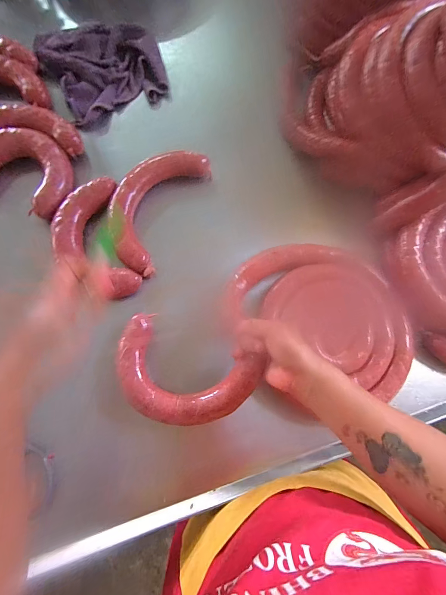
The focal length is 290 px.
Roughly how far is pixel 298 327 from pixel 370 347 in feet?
0.365

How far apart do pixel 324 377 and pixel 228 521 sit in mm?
208

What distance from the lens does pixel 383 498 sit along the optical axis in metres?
0.329

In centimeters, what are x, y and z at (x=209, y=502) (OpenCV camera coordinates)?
(-1.8, 27.0, 38.3)

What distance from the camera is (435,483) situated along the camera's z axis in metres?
0.259

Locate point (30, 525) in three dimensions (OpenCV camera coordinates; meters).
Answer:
(-0.228, 0.270, 0.344)

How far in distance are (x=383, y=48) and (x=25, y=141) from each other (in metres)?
0.577

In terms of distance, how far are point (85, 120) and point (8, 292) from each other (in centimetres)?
33.7

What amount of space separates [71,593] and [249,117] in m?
0.769

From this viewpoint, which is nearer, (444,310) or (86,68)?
(444,310)

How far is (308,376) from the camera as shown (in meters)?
0.327

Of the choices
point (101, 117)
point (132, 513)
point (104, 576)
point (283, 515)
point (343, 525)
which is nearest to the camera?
point (343, 525)

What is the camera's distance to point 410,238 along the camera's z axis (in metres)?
0.476

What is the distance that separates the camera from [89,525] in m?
0.394

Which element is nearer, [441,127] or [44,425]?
[44,425]

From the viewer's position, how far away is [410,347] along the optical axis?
45.5 centimetres

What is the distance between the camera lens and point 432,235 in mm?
478

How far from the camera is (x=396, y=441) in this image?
281 mm

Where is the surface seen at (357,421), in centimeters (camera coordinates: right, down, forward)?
(14.0, 12.9, 30.2)

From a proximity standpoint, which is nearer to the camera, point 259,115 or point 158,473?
point 158,473

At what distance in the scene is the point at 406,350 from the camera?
44.8 cm

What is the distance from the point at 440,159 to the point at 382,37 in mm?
206

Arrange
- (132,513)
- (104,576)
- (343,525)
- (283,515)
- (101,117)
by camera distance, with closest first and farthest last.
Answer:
(343,525), (283,515), (104,576), (132,513), (101,117)
